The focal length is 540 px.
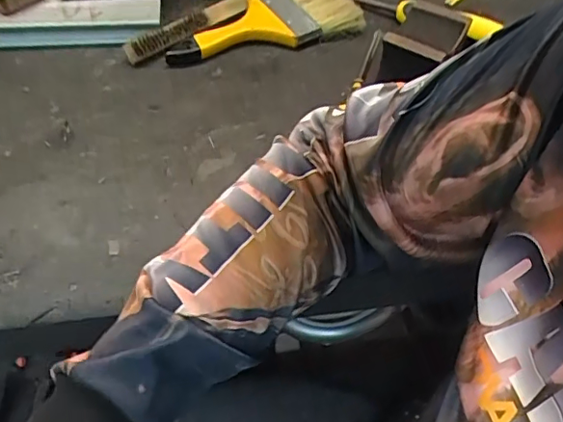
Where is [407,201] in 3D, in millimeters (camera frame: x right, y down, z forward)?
(78, -6, 333)

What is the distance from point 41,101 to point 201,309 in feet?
0.995

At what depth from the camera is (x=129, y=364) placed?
11.71 inches

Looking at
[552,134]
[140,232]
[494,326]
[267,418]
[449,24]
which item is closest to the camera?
[552,134]

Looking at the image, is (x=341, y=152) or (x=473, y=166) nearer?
(x=473, y=166)

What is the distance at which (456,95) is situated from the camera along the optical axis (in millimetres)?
308

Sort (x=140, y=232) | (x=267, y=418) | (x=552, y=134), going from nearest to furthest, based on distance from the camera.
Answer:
(x=552, y=134) → (x=140, y=232) → (x=267, y=418)

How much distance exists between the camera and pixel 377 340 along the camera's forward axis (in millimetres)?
706

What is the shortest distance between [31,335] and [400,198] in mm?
287

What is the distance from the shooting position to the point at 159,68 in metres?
0.572

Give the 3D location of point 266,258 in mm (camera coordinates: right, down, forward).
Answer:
(-10, 31, 345)

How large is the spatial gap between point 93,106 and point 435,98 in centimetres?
35.5

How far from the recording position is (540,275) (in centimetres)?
27.5

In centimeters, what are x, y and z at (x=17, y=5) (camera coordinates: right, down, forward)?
(-27.8, -21.7, 57.5)

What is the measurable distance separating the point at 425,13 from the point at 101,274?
1.403ft

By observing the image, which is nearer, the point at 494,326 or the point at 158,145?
the point at 494,326

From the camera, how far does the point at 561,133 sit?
0.254 meters

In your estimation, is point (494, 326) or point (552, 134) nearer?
point (552, 134)

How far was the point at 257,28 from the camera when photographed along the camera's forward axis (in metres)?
0.626

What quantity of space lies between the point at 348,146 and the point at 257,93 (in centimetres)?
24.3

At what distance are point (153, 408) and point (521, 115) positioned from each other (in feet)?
0.841

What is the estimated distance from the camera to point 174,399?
318 mm

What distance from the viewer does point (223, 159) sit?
1.648ft
